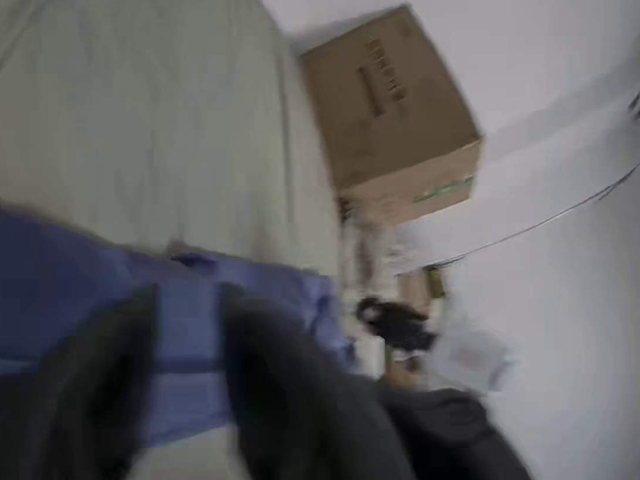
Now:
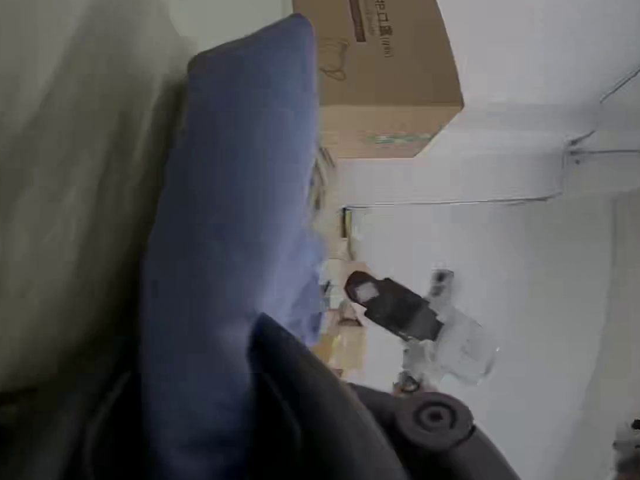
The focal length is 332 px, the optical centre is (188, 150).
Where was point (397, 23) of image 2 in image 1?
[405, 85]
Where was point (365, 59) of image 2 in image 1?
[386, 130]
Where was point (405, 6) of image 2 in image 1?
[409, 66]
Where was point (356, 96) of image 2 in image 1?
[386, 165]
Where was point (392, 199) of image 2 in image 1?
[479, 237]
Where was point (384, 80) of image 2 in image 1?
[407, 142]
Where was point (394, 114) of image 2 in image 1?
[425, 168]
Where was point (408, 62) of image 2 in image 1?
[423, 118]
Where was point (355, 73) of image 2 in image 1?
[380, 145]
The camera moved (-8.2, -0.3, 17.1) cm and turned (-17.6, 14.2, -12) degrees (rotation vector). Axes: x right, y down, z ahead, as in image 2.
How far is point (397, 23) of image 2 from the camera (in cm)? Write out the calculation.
Match in image 1: (405, 85)
Lens distortion: too large to triangulate
Depth: about 78.6 cm
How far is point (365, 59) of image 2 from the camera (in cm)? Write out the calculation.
Match in image 1: (386, 130)
Lens distortion: too large to triangulate
Depth: about 80.2 cm
